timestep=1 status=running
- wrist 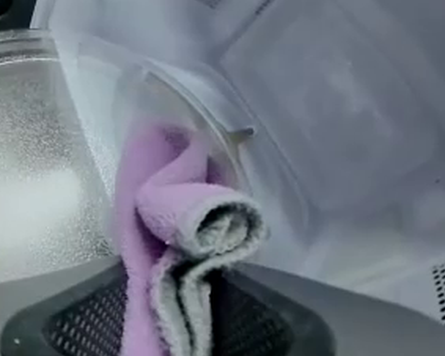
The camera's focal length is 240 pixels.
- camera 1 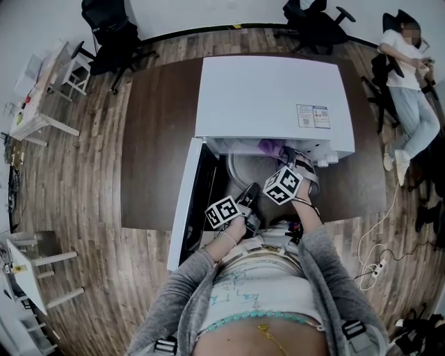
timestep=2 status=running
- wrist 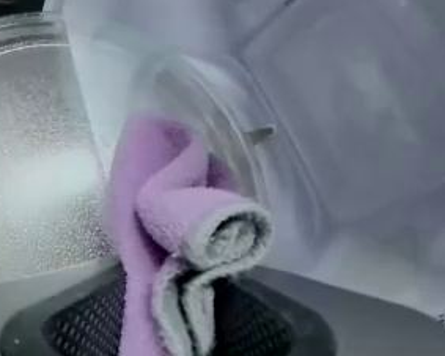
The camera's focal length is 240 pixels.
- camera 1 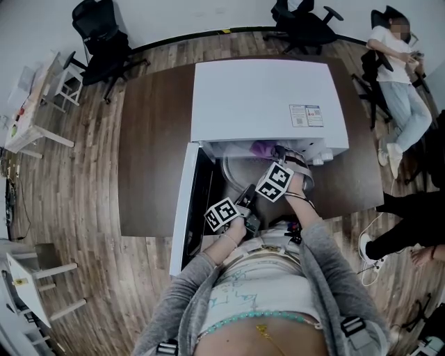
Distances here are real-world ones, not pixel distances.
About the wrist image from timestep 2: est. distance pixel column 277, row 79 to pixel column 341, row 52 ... 9.4 cm
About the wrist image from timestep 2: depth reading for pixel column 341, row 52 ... 25.7 cm
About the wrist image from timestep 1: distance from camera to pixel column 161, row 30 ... 24.4 cm
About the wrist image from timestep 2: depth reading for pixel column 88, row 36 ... 14.4 cm
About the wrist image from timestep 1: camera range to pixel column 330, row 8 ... 23.9 cm
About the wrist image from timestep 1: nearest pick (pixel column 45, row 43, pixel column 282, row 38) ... pixel column 45, row 43
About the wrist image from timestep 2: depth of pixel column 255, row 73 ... 33.0 cm
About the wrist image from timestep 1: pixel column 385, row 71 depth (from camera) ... 23.1 cm
